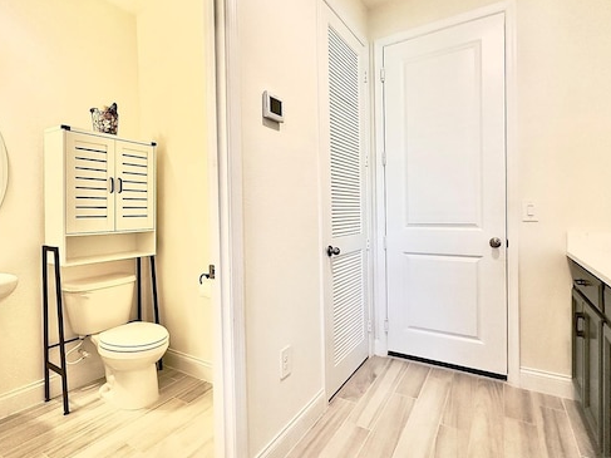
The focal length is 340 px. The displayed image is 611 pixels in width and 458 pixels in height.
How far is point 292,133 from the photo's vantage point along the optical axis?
1.62 meters

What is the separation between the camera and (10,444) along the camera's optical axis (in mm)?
1689

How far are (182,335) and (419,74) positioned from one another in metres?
2.44

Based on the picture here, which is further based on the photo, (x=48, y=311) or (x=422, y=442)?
(x=48, y=311)

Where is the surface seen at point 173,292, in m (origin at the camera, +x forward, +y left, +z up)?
(2.45, 0.94, -0.45)

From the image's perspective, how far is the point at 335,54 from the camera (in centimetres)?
203

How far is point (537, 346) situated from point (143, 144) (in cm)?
281

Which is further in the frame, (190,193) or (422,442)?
(190,193)

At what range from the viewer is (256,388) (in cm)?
139

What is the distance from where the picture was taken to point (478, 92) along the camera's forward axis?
6.89 ft

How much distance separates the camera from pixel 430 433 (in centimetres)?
169

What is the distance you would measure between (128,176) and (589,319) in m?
2.65

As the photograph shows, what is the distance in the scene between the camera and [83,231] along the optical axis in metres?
2.02

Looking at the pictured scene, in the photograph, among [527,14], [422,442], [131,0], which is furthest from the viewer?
[131,0]

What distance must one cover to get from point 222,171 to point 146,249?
152 cm

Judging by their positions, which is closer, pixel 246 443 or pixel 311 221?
pixel 246 443

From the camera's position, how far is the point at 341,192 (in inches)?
82.6

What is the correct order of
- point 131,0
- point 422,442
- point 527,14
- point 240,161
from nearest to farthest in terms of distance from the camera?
point 240,161 → point 422,442 → point 527,14 → point 131,0

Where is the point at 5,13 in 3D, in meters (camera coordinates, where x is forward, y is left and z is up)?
(1.88, 1.70, 1.22)

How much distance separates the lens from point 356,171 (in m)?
2.31

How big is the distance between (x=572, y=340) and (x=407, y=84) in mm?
1846

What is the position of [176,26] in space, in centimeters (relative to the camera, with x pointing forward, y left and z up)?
(228, 89, 139)

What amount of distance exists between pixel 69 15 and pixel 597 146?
10.8ft
